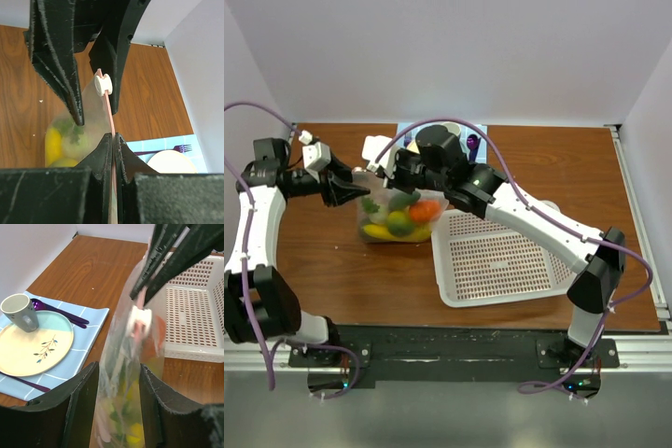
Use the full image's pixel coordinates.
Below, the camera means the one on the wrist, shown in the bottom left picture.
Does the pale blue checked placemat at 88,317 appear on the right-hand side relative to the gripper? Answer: No
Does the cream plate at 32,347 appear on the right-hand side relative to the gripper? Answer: No
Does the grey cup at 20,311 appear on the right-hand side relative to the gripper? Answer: No
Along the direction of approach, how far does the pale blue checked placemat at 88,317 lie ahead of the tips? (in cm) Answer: 32.2cm
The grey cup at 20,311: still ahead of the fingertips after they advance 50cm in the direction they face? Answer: No
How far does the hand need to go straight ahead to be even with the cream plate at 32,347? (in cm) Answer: 21.5cm
